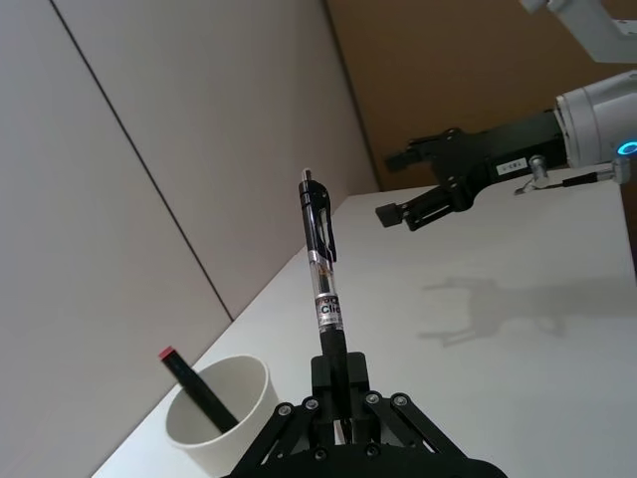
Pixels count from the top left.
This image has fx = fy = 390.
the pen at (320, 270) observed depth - 17.9 cm
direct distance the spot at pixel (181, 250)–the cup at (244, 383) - 25.2 cm
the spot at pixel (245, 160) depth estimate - 63.4 cm
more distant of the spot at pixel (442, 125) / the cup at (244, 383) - the spot at pixel (442, 125)
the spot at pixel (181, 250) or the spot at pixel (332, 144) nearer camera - the spot at pixel (181, 250)
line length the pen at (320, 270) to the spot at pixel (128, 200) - 37.9 cm
